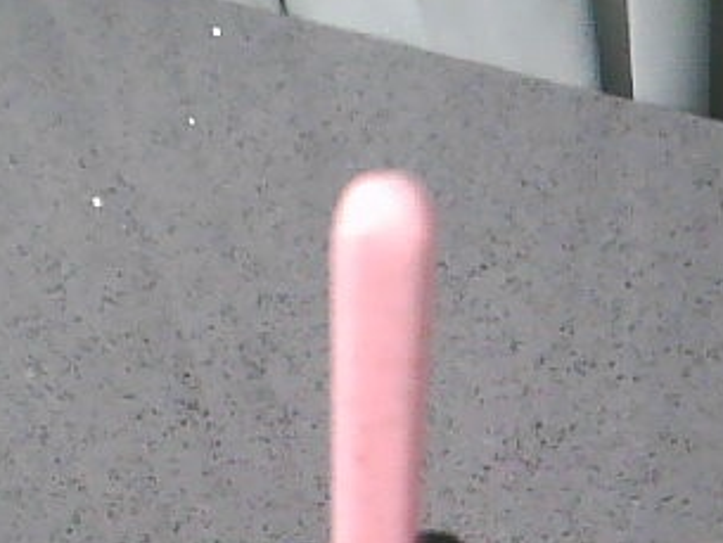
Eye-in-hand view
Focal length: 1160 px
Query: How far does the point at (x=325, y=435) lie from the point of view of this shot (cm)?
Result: about 45.3 cm
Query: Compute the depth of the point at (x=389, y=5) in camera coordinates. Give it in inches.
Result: about 24.4 in
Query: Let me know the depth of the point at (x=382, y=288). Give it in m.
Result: about 0.083 m
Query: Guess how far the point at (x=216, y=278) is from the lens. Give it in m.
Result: about 0.526 m
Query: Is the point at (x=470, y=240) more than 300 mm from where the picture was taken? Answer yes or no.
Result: yes
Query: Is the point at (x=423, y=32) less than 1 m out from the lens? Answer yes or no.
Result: yes
